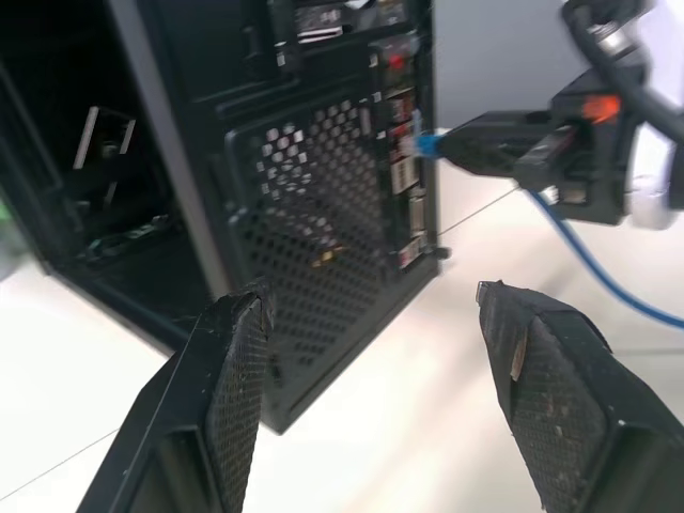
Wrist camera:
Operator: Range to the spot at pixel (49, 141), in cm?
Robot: It's about 36.2cm away.
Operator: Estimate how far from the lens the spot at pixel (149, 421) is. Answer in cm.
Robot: That's 6.0cm.
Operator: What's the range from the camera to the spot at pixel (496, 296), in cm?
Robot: 9.4cm or so.
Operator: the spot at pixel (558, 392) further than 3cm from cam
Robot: Yep.
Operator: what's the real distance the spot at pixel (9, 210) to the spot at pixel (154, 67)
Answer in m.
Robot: roughly 0.329m
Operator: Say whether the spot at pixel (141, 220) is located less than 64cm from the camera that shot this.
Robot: Yep.
